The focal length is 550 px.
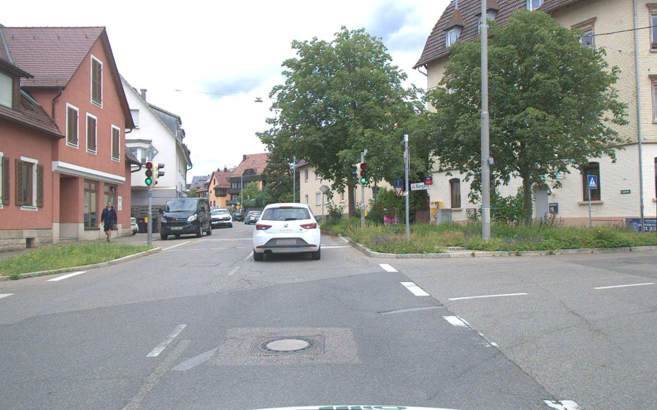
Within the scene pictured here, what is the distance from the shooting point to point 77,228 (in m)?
24.1

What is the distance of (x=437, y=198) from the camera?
126ft

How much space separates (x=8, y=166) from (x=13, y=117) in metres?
1.61

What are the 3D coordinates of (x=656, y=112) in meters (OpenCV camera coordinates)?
(15.50, -4.06, 26.51)

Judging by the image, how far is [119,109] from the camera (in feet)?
93.9

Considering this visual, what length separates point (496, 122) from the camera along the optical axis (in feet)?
66.1

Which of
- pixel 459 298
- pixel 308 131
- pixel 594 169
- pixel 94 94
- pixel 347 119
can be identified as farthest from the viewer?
pixel 594 169

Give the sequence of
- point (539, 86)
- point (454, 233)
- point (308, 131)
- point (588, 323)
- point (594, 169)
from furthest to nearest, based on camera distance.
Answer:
point (594, 169)
point (308, 131)
point (539, 86)
point (454, 233)
point (588, 323)

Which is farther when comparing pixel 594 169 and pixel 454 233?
pixel 594 169

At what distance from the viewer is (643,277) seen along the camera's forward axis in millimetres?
10686

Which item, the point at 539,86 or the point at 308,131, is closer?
the point at 539,86

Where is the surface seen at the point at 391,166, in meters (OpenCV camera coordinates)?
(2.86, -1.63, 27.17)

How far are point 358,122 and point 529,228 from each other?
36.8 ft

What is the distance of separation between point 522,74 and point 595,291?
1246 centimetres

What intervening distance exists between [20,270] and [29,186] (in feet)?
31.9

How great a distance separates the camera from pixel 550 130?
57.8 feet

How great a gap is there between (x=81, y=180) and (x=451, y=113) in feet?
52.8

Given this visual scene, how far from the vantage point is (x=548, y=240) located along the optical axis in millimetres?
16362

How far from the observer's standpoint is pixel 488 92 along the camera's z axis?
20.6m

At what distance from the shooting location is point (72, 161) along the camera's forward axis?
75.9 ft

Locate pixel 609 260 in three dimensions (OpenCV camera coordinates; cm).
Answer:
(705, 143, 1414)

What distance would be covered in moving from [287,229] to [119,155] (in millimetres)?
18459

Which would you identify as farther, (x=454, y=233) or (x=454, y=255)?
(x=454, y=233)
